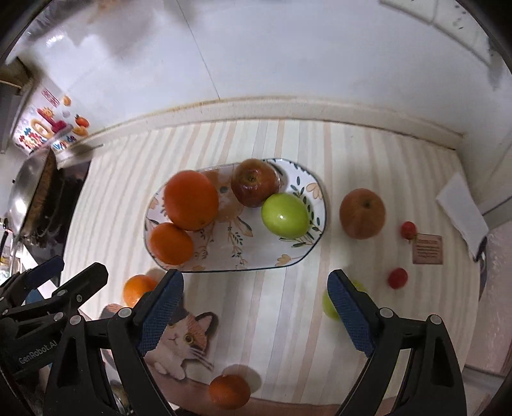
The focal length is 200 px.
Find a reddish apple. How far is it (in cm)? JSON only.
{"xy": [255, 179], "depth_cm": 24.0}
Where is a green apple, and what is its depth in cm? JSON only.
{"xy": [285, 217], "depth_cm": 22.5}
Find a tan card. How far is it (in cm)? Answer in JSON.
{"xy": [424, 243], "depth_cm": 22.8}
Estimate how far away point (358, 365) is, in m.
0.193
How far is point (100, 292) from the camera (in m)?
0.297
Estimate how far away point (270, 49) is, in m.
0.218
